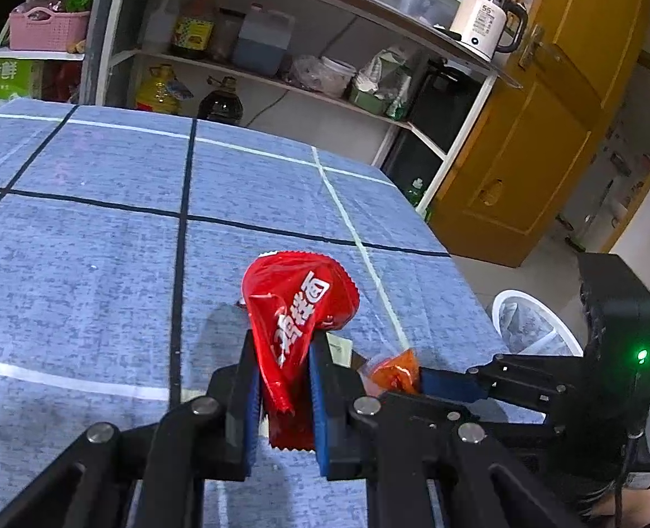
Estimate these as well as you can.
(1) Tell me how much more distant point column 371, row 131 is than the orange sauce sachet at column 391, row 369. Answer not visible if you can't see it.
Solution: 1127 mm
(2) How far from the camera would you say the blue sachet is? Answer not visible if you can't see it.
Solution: not visible
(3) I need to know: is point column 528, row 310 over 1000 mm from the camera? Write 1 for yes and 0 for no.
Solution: 0
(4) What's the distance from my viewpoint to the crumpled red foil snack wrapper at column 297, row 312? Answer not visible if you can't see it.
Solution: 116 mm
